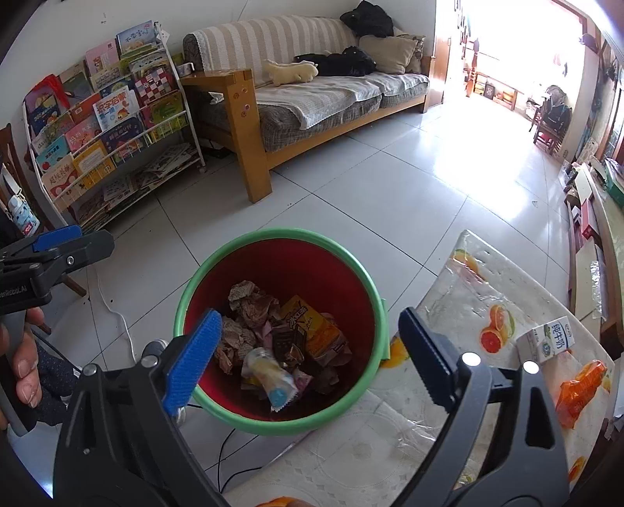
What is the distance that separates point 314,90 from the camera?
1.02 meters

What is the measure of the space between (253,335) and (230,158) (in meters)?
1.29

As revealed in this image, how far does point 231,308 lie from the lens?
0.33 m

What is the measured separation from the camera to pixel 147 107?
0.82m

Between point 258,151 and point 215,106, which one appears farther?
point 215,106

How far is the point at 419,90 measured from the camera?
1475 millimetres

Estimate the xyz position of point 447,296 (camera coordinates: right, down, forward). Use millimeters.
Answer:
(182, 69, 277)

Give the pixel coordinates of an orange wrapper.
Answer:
(581, 390)

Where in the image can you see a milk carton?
[546, 341]

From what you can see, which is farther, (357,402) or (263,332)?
(263,332)

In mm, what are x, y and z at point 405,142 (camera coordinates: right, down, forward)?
(634, -681, 1420)

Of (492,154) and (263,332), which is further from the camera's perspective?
(492,154)

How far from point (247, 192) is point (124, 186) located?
32.80 inches

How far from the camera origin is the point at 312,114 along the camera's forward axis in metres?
0.94

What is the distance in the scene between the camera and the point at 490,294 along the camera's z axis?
10.69 inches

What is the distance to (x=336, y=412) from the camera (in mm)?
177

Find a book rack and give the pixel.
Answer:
[105,129]

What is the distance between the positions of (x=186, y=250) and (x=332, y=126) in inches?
35.17

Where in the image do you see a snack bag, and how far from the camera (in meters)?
(273, 380), 0.236 meters

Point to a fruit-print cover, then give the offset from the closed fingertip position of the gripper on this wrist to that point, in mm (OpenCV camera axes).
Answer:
[448, 318], offset (175, 58, 129)

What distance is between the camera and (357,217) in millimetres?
991

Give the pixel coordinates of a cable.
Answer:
(113, 311)

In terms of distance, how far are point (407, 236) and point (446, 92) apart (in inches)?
95.12
